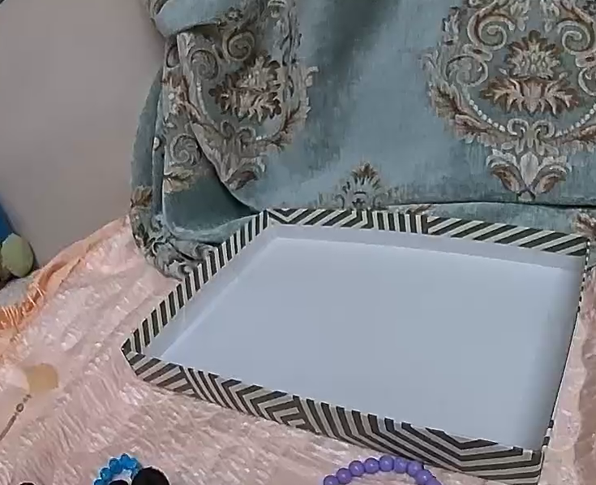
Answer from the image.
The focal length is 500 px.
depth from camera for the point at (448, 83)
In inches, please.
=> 18.6 inches
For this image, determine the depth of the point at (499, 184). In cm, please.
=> 46.0 centimeters
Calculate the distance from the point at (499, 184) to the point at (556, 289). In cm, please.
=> 13.4 centimeters
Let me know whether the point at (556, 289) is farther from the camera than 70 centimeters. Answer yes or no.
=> no
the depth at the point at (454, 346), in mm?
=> 339 millimeters
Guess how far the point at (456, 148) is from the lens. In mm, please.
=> 476 millimeters
